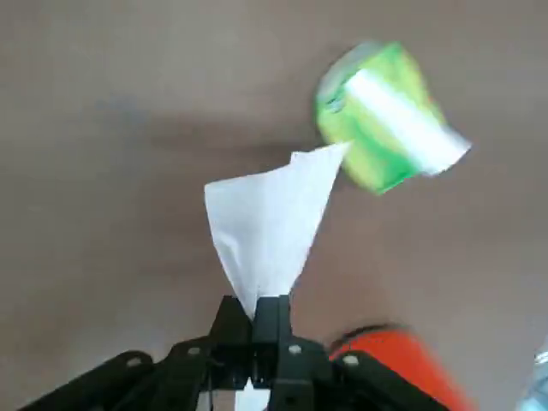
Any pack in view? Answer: Yes.
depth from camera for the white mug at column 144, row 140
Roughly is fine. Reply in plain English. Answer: There isn't a white mug in this view.
